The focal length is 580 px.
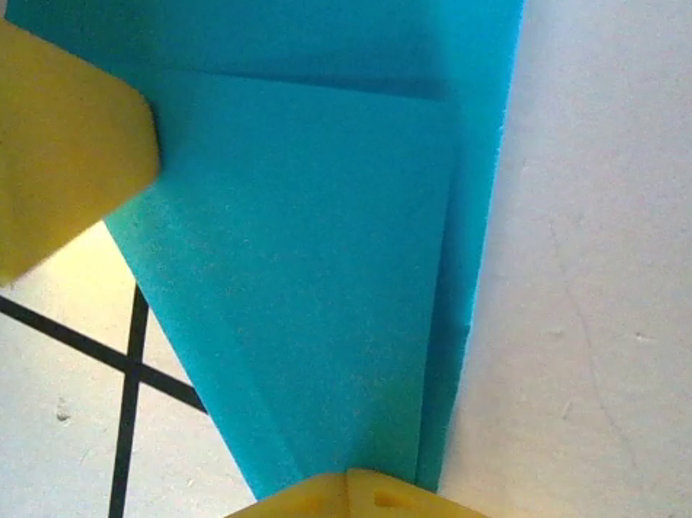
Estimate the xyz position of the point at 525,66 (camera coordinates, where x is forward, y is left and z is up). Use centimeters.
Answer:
(7.4, -2.3, 2.4)

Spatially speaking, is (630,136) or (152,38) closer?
(630,136)

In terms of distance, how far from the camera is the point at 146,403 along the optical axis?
0.358 feet

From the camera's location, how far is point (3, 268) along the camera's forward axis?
0.069 metres

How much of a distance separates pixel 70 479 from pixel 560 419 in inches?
4.07

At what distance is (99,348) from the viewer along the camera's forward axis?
0.113 metres

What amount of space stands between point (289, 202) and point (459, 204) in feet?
0.084

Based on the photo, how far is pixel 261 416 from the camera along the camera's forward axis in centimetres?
9.6

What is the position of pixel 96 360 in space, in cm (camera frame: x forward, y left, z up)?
(11.3, 5.0, -2.0)

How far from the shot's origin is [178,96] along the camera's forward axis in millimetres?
94

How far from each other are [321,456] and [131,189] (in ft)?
0.172

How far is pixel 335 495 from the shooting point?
80 millimetres

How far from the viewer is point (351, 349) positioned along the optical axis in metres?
0.087

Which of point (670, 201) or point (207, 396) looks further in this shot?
point (207, 396)

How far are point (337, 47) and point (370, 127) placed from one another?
0.040ft

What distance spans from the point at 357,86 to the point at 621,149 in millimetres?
35

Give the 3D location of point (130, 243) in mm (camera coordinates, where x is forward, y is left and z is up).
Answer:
(104, 39, 3)

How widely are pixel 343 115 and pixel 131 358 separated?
6.3 cm

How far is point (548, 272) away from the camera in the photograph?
0.076 meters

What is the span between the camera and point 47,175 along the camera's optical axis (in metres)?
0.074
